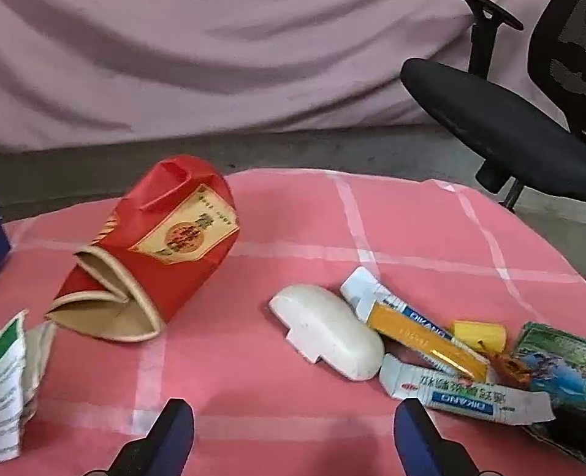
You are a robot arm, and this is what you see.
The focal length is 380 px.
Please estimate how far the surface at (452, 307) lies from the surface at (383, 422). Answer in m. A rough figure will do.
0.09 meters
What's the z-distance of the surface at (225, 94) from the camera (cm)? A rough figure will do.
84 centimeters
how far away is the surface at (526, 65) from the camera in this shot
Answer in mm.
850 millimeters
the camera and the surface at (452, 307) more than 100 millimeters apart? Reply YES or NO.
YES
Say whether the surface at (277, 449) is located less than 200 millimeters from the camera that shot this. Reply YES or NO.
YES
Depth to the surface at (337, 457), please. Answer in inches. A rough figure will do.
4 inches
